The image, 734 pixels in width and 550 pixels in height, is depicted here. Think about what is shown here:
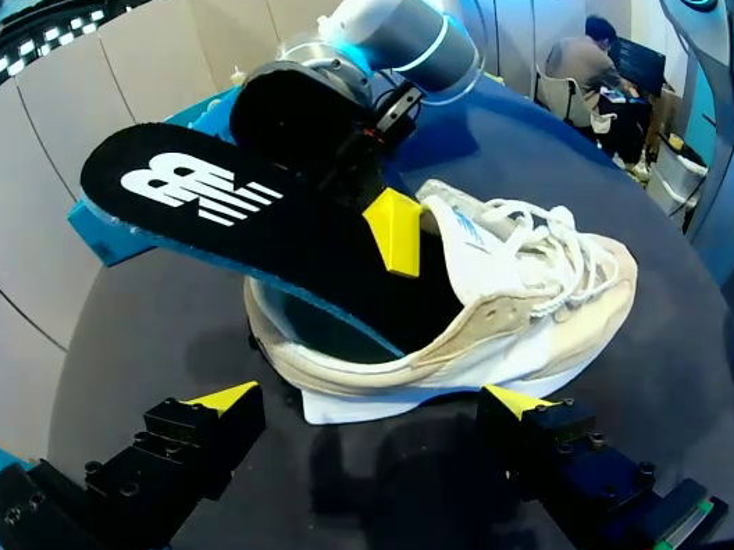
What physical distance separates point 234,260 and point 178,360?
243mm

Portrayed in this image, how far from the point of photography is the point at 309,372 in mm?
136

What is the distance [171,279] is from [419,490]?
0.373m

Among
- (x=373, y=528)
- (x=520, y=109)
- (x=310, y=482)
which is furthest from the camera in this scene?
(x=520, y=109)

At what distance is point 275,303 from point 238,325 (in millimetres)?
158

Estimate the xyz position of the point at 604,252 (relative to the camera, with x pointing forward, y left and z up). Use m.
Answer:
(0.148, -0.157, 0.016)

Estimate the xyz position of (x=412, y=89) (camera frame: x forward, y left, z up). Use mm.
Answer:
(151, -27, 112)

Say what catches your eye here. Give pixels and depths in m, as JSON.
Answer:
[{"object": "sneaker", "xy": [527, 292], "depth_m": 0.119}]

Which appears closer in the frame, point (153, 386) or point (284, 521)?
point (284, 521)

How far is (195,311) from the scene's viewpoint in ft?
0.943

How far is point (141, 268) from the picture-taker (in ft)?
1.215

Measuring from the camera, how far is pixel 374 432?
0.603 ft

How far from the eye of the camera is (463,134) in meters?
0.435

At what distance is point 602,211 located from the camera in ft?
0.897

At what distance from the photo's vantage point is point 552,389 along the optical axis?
0.526 feet

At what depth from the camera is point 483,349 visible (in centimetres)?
12.6

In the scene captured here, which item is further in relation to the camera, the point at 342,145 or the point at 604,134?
the point at 604,134

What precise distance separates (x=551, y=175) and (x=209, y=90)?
273.9 centimetres
